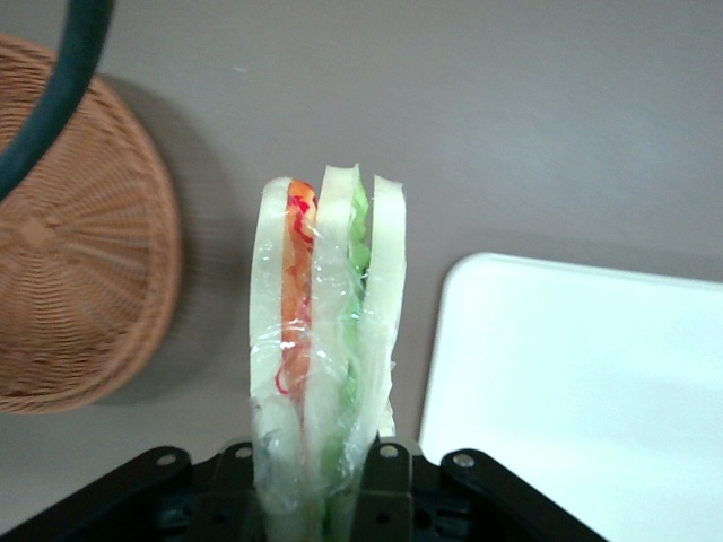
Prompt: Find the depth of the wedge near (x=325, y=361). Answer in centimetres. Round it. Answer in JSON.
Response: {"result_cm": 12}

Prompt: How far is it from the wedge near (x=325, y=361) over to the spot at (x=159, y=510), in centimetres? Round it. Answer in JSON.
Response: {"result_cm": 5}

Prompt: Depth reading at the spot at (x=338, y=473), in centimetres? Round it. Answer in JSON.
Response: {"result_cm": 11}

